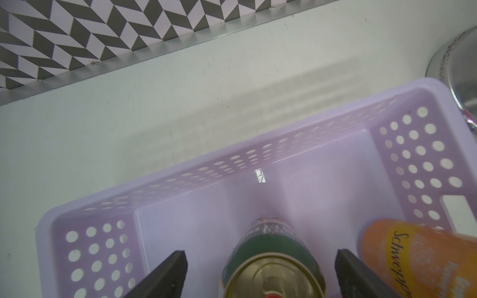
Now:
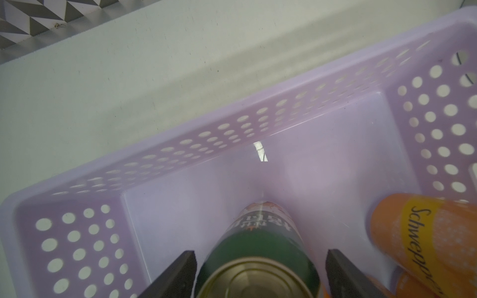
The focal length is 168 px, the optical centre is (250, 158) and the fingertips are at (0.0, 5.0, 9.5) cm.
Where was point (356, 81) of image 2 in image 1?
[344, 124]
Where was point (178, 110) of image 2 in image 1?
[192, 138]
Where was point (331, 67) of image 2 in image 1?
[322, 116]
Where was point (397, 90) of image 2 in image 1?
[379, 130]
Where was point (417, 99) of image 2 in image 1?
[395, 139]
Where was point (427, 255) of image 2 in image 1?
[406, 275]
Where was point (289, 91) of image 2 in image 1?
[289, 133]
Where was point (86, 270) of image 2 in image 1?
[101, 281]
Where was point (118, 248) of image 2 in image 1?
[128, 262]
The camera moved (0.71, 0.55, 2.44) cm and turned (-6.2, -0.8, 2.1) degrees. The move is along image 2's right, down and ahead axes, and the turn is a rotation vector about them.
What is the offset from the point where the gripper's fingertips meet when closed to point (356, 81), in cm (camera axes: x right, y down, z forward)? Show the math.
Same point in image 1: (344, 124)
Lens distortion: small, but non-square pixels can throw off triangulation
Estimated depth: about 13.1 cm
Right of the camera: about 8.2 cm
Down from the camera: about -5.6 cm
From the fingertips = (right, down, depth) - fingertips = (8.2, -5.6, 13.1) - (0.0, 5.0, 9.5) = (8.2, -10.6, 3.6) cm
Would closing now pinch that exact spot? no
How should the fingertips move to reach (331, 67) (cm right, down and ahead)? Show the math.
Same point in image 1: (322, 116)
Lens distortion: small
Corrected for the turn = (322, 116) rotated by (6.2, 0.8, -2.1) degrees = (325, 93)
Parallax in y = 93 - 67 = 26 px
Pixels from centre = 93 - 158 = -65 px
Depth = (focal length * move down - pixels from centre * move ahead) / parallax = (168 * 0.55 - (-65) * 2.44) / 26 = (92.4 - (-158.6)) / 26 = 251 / 26 = 9.7 cm
Right of the camera: about 4.6 cm
Down from the camera: about -4.9 cm
From the fingertips = (right, down, depth) - fingertips = (4.6, -4.9, 9.7) - (0.0, 5.0, 9.5) = (4.6, -9.9, 0.2) cm
Would closing now pinch that exact spot? no
